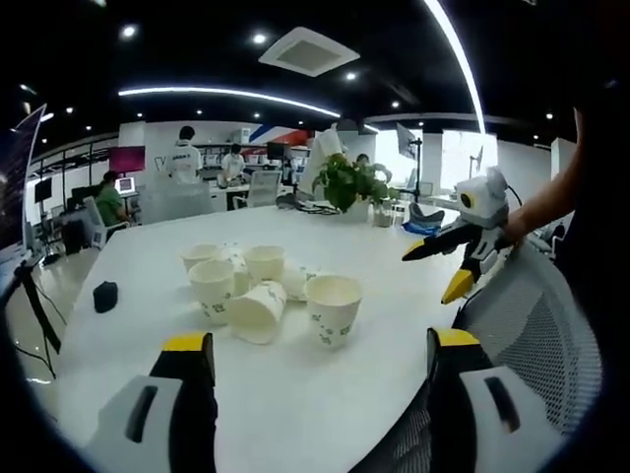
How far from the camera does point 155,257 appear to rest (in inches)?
18.78

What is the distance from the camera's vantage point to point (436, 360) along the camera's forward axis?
0.232 ft

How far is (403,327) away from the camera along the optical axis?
0.945ft

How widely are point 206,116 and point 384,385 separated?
5566mm

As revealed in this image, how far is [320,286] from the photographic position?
269 millimetres

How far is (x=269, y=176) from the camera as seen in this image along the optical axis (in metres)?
2.50

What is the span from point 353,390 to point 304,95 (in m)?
4.95

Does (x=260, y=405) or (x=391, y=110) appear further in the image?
(x=391, y=110)

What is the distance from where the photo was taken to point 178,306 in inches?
11.77

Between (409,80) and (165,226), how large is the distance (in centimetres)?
425.8

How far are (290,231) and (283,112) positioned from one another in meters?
5.56

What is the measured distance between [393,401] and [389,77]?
4290 millimetres

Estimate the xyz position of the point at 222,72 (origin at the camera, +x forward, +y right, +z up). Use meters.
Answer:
(2.450, -1.643, 2.789)

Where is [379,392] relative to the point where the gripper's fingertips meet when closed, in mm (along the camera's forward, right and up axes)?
(55, 70, -126)

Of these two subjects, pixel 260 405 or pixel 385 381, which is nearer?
pixel 260 405

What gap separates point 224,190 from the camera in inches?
106.50

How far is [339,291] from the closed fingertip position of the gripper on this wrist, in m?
0.15

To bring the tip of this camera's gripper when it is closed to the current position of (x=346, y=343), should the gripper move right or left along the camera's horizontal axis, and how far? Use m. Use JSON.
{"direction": "right", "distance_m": 0.041}

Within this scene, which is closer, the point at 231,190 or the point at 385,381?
the point at 385,381

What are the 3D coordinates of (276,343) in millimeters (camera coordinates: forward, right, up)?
(256, -59, -147)

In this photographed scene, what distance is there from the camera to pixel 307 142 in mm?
6172

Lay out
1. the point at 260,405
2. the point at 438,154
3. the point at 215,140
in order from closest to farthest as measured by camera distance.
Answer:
1. the point at 260,405
2. the point at 215,140
3. the point at 438,154

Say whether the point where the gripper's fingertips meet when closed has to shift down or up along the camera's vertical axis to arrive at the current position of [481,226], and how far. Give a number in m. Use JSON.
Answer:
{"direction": "up", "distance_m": 0.065}

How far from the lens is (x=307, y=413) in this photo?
15.6 centimetres

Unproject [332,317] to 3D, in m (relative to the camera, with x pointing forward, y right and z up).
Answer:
(0.224, 0.015, -0.092)

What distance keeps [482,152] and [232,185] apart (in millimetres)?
4123

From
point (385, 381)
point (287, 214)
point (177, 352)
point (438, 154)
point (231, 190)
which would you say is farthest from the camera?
point (438, 154)
